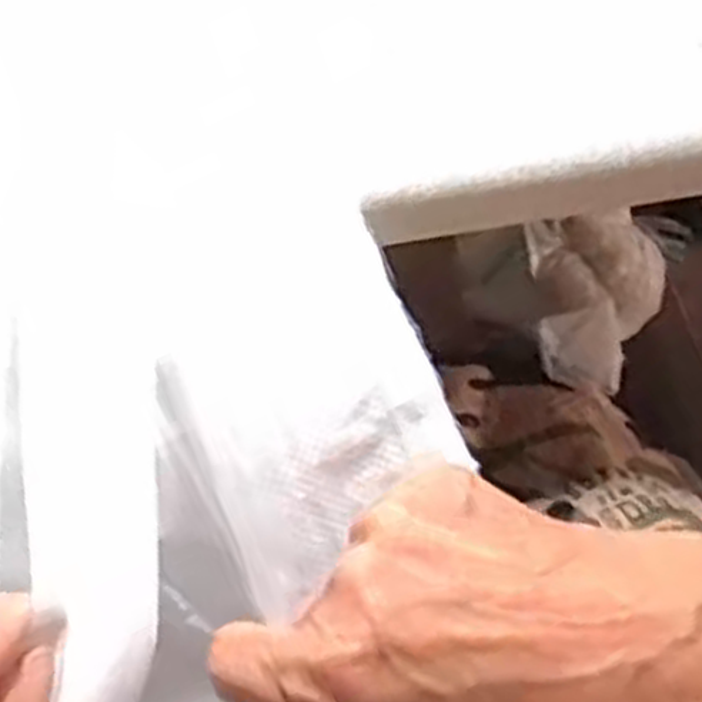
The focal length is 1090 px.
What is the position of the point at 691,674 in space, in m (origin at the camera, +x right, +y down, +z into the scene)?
(0.075, 0.072, 0.252)

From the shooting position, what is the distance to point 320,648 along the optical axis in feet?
0.831

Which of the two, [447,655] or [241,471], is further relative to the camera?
[241,471]

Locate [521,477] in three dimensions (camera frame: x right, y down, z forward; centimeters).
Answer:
(7.8, 5.8, 51.3)

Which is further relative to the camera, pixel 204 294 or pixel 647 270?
pixel 647 270

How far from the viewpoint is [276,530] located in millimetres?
326

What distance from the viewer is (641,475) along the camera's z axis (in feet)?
1.667

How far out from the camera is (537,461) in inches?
20.41

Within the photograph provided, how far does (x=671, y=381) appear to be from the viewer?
0.992m

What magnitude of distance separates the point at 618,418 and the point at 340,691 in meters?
0.337

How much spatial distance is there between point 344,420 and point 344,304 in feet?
0.118

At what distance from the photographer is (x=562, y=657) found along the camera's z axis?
25.2 cm

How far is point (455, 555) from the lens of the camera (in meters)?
0.265

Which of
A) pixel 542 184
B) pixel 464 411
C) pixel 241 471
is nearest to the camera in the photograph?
pixel 241 471

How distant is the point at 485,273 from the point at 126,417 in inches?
13.20

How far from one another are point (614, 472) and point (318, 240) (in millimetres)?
229

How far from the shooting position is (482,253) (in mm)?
613

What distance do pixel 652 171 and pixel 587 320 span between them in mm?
180

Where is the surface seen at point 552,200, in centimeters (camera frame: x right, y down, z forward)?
(6.7, -5.0, 36.7)

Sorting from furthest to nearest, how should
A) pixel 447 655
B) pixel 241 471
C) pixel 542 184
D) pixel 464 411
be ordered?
pixel 464 411, pixel 542 184, pixel 241 471, pixel 447 655

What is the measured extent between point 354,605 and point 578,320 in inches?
12.59

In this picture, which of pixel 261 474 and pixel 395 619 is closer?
pixel 395 619

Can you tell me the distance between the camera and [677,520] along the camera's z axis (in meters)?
0.492
